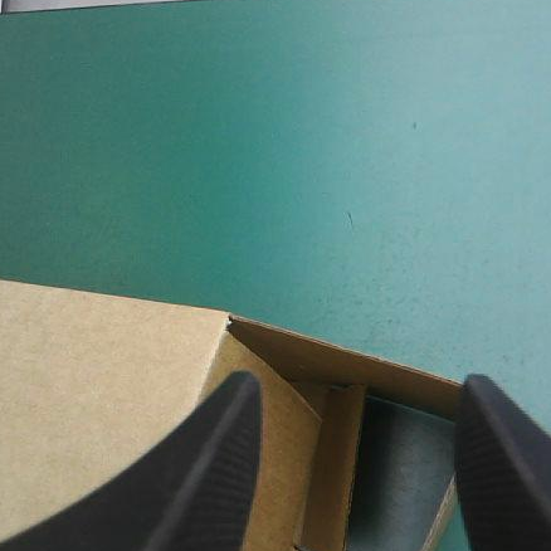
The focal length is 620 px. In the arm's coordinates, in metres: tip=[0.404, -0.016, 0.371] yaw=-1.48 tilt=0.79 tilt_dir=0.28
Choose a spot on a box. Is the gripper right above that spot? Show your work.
Box: at (71, 380)
Going straight down, the gripper lands at: (433, 491)
Offset right in the image ≈ -0.123 m
Offset up in the image ≈ 0.028 m
Image right, in the arm's axes = (cos(yaw), sin(yaw)) = (cos(-1.48), sin(-1.48)) = (0.091, -0.996)
Image up, in the arm's axes = (-sin(yaw), cos(yaw)) = (0.996, 0.091)
Move = offset right × image right + offset up × image up = -0.123 × (0.091, -0.996) + 0.028 × (0.996, 0.091) = (0.017, 0.125) m
Goal = tip + move = (0.404, -0.016) + (0.017, 0.125) = (0.421, 0.109) m
Length of the move = √(0.017² + 0.125²) = 0.126 m
Lined up (within 0.02 m)? 0.126 ≥ 0.02, so no
